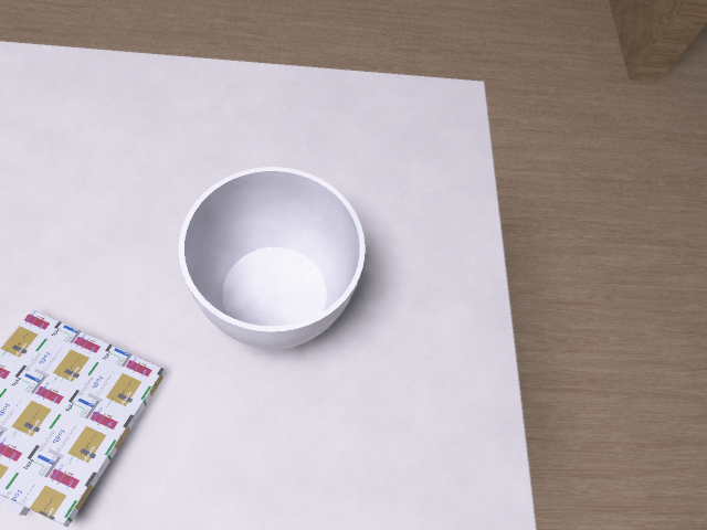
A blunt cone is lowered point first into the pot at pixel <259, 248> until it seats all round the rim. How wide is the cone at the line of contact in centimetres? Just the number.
15.0
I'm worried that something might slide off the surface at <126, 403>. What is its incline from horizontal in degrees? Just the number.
8
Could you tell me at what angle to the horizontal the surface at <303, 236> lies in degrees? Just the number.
71
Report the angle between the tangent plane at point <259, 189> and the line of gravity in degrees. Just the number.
4
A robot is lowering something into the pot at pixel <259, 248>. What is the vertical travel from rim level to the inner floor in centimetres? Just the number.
11.2
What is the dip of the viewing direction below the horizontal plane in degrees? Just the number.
64
